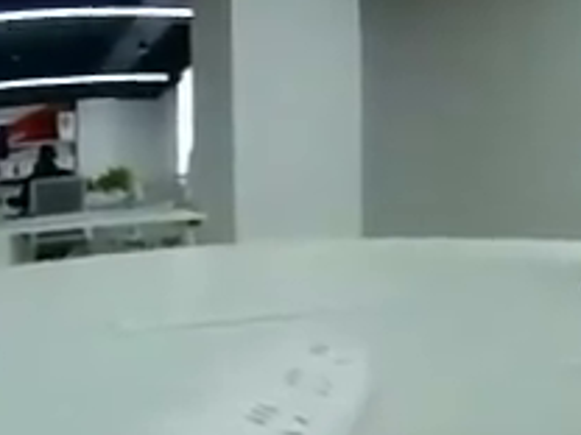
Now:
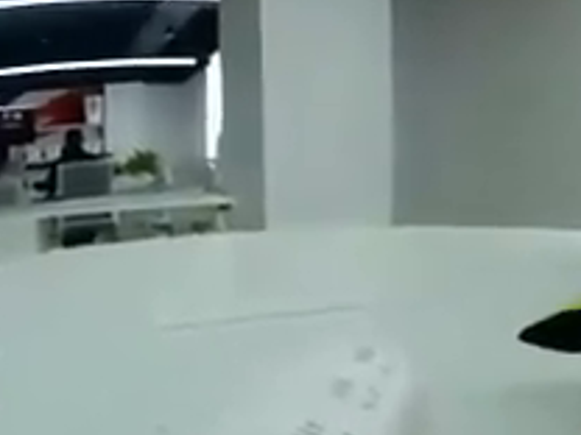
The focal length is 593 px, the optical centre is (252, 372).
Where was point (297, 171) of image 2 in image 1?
[267, 186]
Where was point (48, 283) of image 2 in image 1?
[25, 292]
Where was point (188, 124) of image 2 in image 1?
[160, 140]
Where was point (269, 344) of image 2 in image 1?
[233, 346]
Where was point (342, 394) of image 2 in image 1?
[295, 382]
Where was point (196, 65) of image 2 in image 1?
[168, 81]
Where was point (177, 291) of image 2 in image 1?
[146, 299]
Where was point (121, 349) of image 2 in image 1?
[93, 352]
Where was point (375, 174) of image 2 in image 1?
[345, 188]
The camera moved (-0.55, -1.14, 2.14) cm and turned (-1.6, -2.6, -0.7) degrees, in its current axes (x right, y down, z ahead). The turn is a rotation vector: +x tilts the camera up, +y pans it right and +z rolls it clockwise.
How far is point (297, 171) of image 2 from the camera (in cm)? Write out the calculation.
In image 1: (267, 186)
Lens distortion: too large to triangulate
Depth by eye ≈ 263.4 cm
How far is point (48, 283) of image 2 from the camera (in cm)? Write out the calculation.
In image 1: (25, 292)
Lens distortion: too large to triangulate
Depth by eye ≈ 64.0 cm
